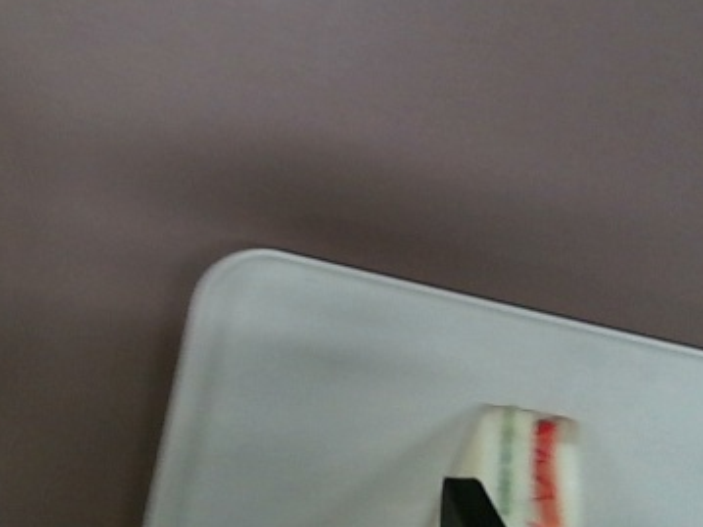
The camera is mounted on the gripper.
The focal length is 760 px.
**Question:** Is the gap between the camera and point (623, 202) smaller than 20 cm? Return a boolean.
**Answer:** False

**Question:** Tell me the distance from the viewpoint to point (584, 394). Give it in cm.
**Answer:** 39.8

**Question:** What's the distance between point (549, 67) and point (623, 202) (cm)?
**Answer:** 7.5

